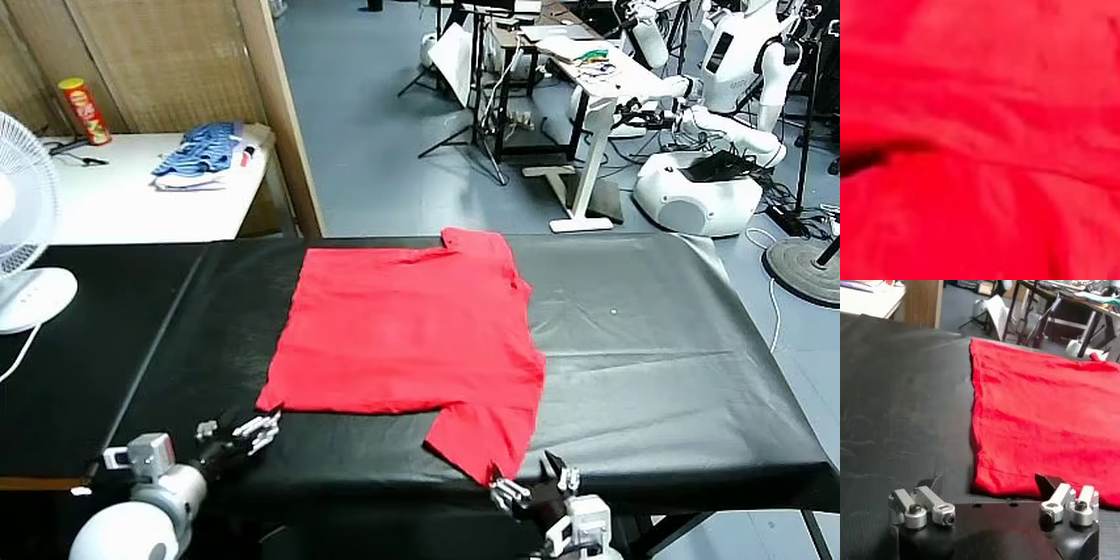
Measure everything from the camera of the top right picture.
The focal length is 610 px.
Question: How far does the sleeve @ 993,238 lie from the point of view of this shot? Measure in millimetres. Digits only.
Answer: 261

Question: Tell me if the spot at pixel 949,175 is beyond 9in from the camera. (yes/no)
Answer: yes

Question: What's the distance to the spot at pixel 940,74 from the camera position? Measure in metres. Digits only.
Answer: 0.376

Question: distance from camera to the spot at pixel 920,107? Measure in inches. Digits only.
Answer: 13.8

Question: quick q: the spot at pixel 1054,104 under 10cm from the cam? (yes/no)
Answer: no

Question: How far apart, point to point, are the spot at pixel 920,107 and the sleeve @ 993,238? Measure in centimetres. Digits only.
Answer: 11.4

